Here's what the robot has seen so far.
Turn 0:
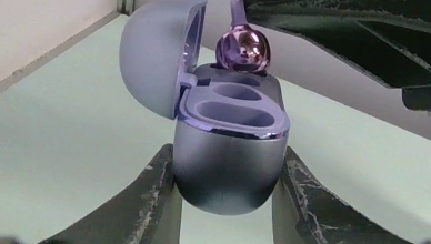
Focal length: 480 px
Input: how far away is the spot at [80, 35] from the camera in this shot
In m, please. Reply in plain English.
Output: Measured from the camera, the spot at [80, 35] is 0.839 m away.
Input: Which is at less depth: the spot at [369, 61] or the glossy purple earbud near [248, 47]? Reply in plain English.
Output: From the camera's viewpoint, the closer of the spot at [369, 61] and the glossy purple earbud near [248, 47] is the glossy purple earbud near [248, 47].
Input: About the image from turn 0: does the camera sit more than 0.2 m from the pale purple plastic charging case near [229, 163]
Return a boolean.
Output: false
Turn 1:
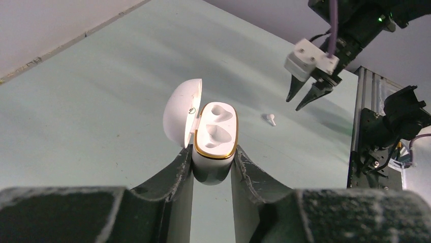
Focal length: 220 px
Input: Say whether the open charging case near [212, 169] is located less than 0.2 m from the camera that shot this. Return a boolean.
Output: true
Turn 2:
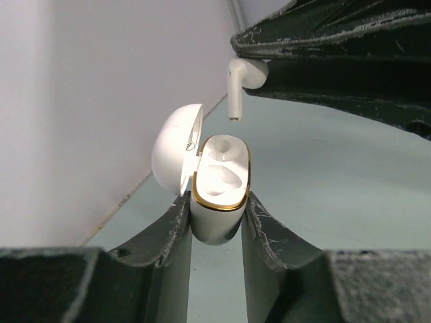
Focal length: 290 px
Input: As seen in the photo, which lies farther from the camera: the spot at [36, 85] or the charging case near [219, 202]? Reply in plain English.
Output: Between the spot at [36, 85] and the charging case near [219, 202], the greater distance from the camera belongs to the spot at [36, 85].
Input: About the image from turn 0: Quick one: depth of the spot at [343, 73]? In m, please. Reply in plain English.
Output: The distance between the camera and the spot at [343, 73] comes out to 0.837 m.
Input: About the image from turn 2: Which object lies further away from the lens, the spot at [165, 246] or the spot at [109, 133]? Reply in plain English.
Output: Of the spot at [165, 246] and the spot at [109, 133], the more remote from the camera is the spot at [109, 133].
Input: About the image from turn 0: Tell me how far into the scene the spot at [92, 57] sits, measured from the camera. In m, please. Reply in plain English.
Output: By my estimate, the spot at [92, 57] is 0.790 m from the camera.
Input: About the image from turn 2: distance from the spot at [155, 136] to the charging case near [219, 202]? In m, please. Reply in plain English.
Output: The direct distance between the spot at [155, 136] and the charging case near [219, 202] works out to 0.612 m.
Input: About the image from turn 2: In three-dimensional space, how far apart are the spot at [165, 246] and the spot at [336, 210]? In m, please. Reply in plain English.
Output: Going straight from the spot at [165, 246] to the spot at [336, 210] covers 0.424 m.
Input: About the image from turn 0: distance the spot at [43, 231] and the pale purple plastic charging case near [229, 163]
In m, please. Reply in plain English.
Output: The vector from the spot at [43, 231] to the pale purple plastic charging case near [229, 163] has a length of 0.476 m.
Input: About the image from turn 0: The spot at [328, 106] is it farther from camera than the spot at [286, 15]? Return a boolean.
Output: true
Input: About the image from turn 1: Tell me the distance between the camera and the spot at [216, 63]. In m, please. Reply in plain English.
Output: The spot at [216, 63] appears at a camera distance of 0.591 m.
